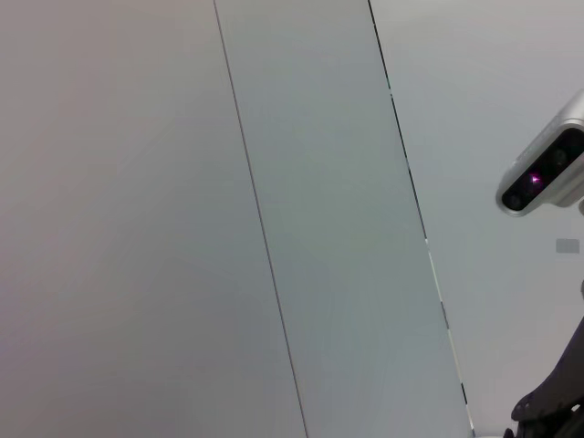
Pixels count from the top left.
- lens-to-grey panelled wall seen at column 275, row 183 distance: 629 mm
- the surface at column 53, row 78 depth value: 436 mm
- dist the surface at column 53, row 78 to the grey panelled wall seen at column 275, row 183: 265 mm
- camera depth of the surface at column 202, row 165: 544 mm
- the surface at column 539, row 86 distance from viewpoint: 753 mm
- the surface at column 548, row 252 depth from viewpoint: 809 mm
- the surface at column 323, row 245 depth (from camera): 682 mm
